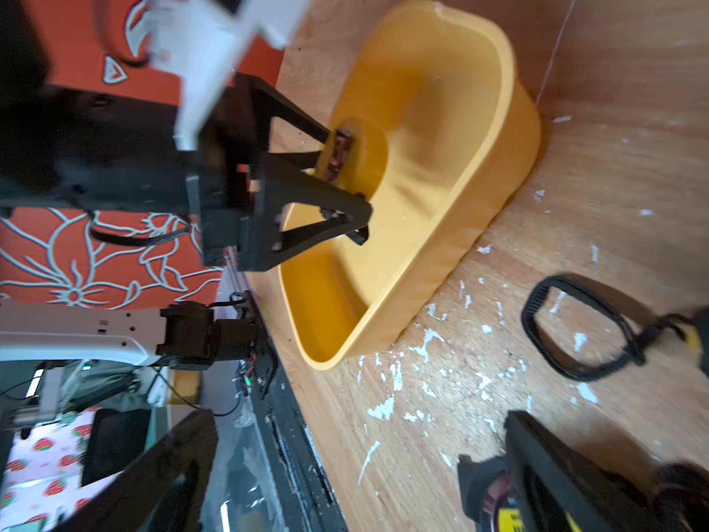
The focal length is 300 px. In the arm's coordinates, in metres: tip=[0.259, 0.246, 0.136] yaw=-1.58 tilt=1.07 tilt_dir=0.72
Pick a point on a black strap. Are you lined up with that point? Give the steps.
Black strap: pixel (569, 368)
Going straight down, the gripper lands at: (532, 392)
Error right in the picture ≈ 0.021 m
Error up in the picture ≈ 0.013 m
Picture right, in the arm's axes = (cos(yaw), sin(yaw)) = (cos(-1.58), sin(-1.58)) = (-0.009, -1.000)
Picture up, in the arm's axes = (-sin(yaw), cos(yaw)) = (1.000, -0.009)
Move = error right × picture right + error up × picture up = 0.021 × (-0.009, -1.000) + 0.013 × (1.000, -0.009) = (0.013, -0.021) m
Target = tip + move = (0.259, 0.246) + (0.013, -0.021) = (0.272, 0.225) m
Length of the move = √(0.013² + (-0.021)²) = 0.025 m
Lined up (within 0.02 m)? 0.025 ≥ 0.02, so no
